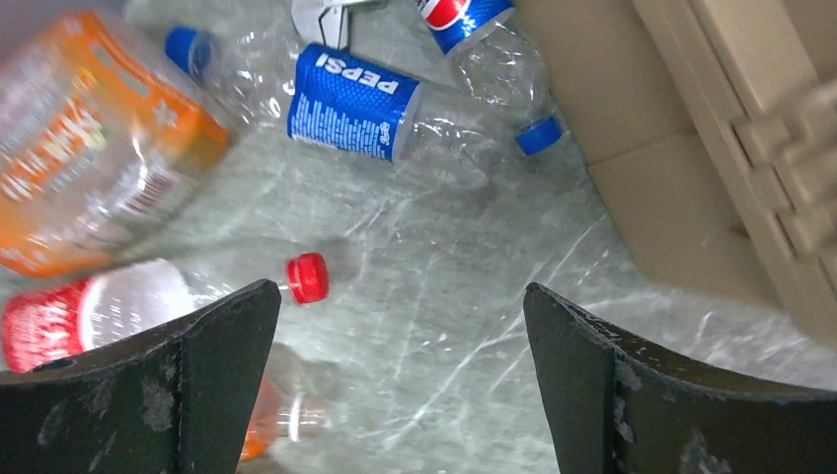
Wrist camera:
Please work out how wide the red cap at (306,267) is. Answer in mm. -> It measures about 25 mm.
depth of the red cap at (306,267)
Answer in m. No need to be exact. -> Looks like 0.27 m.
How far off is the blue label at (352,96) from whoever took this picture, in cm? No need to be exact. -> 27 cm or so.
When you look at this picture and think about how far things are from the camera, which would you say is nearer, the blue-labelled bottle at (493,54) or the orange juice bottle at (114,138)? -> The orange juice bottle is closer.
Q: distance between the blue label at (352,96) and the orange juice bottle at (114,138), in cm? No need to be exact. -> Just about 14 cm.
